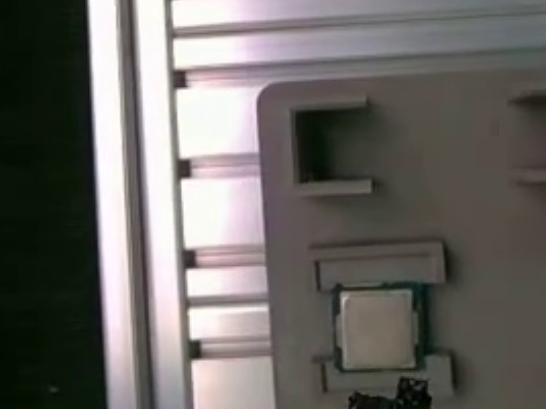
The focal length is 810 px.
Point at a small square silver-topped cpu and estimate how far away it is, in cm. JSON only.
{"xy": [377, 322], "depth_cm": 33.2}
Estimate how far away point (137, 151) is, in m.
0.364
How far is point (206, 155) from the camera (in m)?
0.358
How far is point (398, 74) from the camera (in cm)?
35.0
